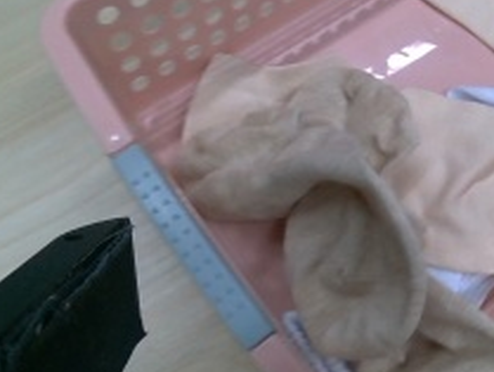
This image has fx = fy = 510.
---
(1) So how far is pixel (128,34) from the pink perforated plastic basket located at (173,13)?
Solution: 22 mm.
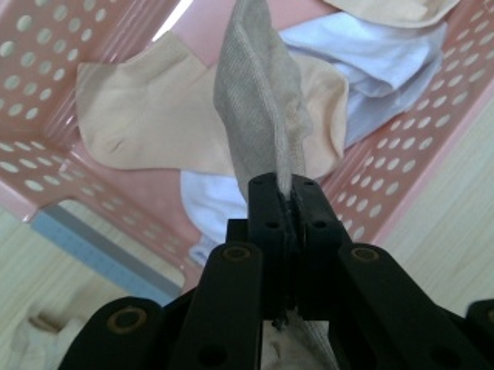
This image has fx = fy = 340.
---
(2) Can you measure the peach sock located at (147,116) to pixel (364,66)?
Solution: 144 mm.
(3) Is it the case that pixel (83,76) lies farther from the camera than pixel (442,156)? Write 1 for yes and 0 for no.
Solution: 1
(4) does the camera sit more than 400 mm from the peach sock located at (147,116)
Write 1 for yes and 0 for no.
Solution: 0
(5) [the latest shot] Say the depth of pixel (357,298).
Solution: 63 mm.
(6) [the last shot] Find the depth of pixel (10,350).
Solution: 249 mm.
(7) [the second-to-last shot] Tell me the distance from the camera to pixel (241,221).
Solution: 250 mm.
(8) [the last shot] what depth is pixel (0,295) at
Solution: 244 mm.
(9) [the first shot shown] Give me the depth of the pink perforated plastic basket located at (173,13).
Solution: 235 mm.
